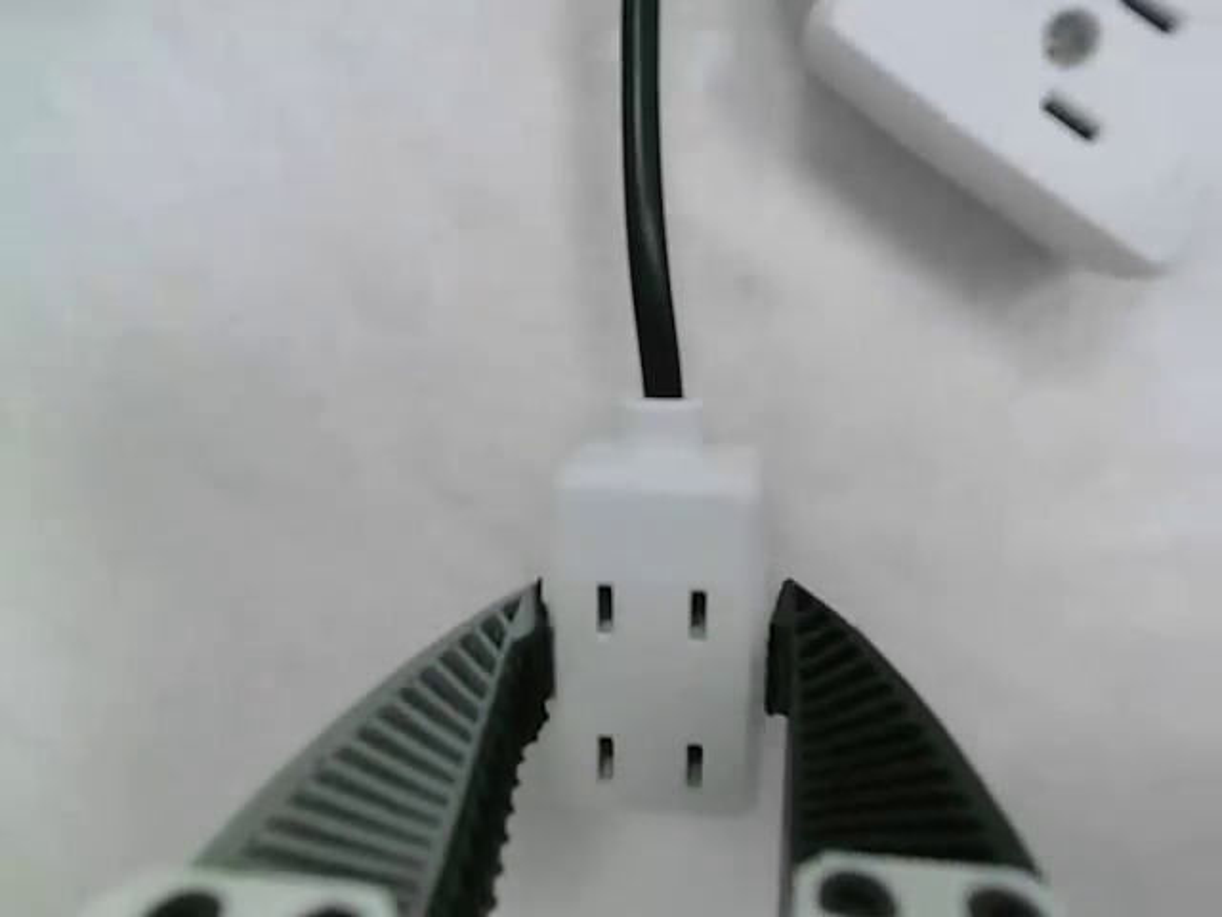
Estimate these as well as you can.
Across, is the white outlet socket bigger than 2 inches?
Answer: no
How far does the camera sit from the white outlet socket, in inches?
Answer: 4.2 inches
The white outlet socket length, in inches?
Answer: 2.2 inches
